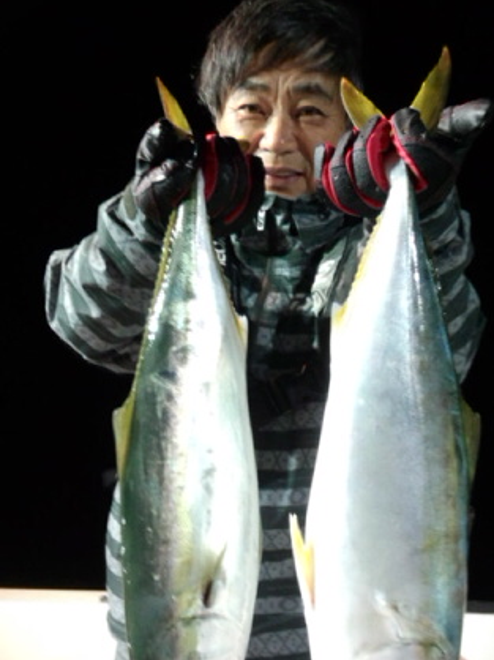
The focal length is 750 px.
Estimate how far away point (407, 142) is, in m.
0.590
